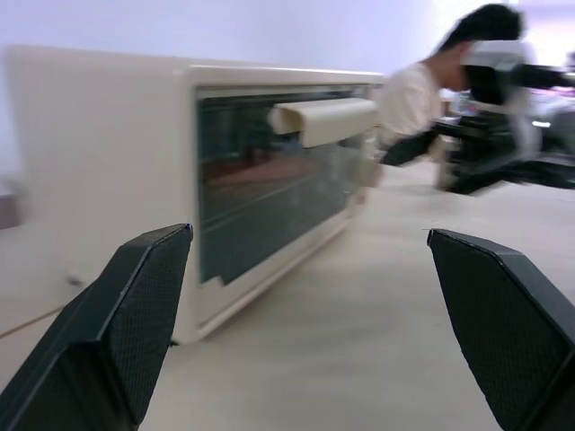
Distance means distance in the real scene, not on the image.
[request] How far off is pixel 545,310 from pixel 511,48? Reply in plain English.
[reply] Approximately 29.7 cm.
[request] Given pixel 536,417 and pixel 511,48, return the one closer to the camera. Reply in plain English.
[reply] Pixel 536,417 is nearer.
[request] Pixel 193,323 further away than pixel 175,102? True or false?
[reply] true
